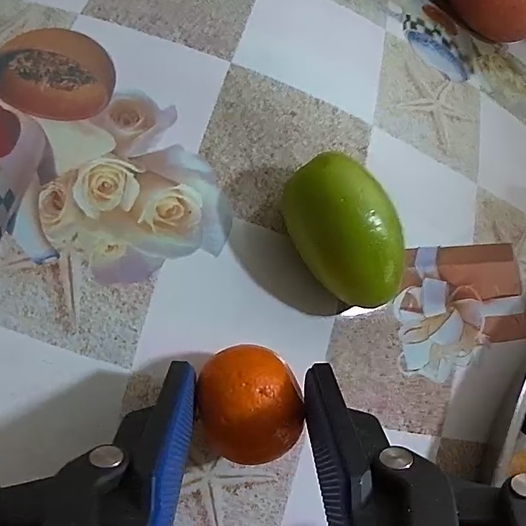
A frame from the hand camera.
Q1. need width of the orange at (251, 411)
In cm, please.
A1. 2.8 centimetres.

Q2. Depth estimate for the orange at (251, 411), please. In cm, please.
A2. 11.1 centimetres.

